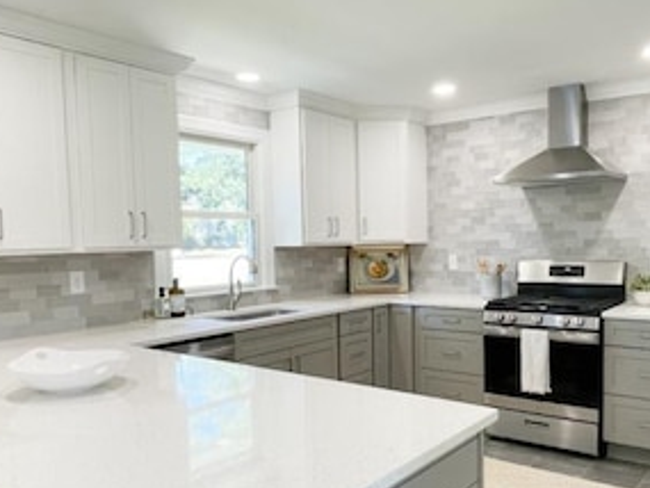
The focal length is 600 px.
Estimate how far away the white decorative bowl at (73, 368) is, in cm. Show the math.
Opposite edges: (8, 368), (122, 368)
True size: about 34.3 cm
Size in pixels = 122 - 8 = 114 px
Depth = focal length * true size / size in pixels = 600 * 34.3 / 114 = 180.5 cm
